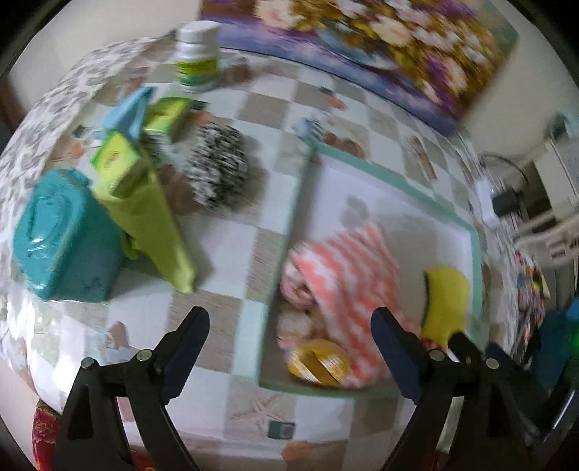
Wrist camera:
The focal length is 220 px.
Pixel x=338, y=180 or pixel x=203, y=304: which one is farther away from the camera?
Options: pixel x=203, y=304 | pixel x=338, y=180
pixel x=338, y=180
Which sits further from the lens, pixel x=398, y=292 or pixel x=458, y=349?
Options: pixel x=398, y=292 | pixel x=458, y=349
pixel x=398, y=292
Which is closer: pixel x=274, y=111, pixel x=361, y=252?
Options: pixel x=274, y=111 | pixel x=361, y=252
pixel x=361, y=252
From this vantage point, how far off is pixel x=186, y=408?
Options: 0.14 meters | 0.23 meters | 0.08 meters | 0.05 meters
0.14 meters
